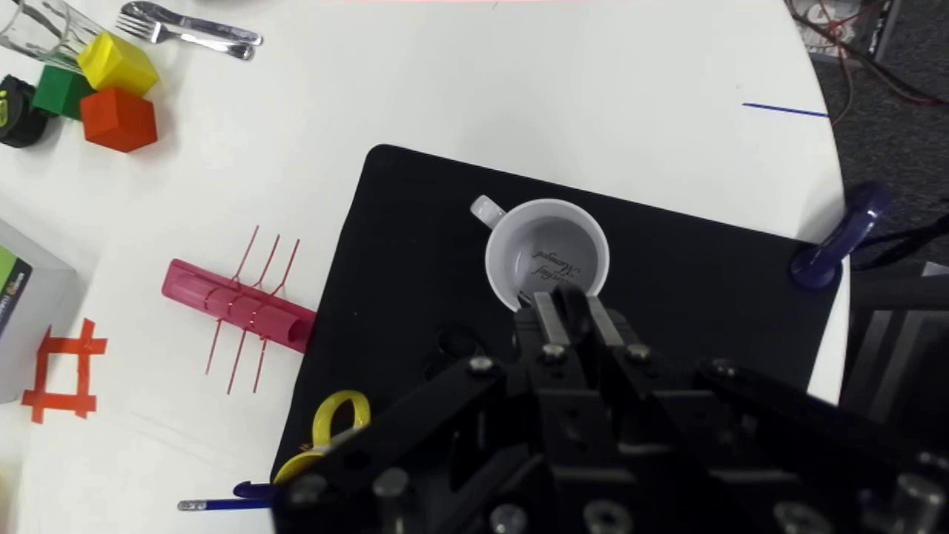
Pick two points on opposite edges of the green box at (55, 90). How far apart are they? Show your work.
Actual size ≈ 5.6 cm
Opposite edges: (37, 85), (81, 98)
Apparent size = √((81 - 37)² + (98 - 85)²) = 46 px
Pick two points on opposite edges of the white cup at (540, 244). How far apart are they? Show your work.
Actual size ≈ 8.6 cm
Opposite edges: (485, 255), (603, 232)
Apparent size = √((603 - 485)² + (255 - 232)²) = 120 px
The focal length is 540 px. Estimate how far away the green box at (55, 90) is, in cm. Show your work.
Depth = focal length × actual size / apparent size = 540 × 5.6 / 46 = 65.7 cm
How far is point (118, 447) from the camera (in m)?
0.589
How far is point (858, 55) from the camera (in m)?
1.145
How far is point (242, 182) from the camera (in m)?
0.586
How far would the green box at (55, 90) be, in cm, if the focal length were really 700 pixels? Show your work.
Depth = focal length × actual size / apparent size = 700 × 5.6 / 46 = 85.2 cm
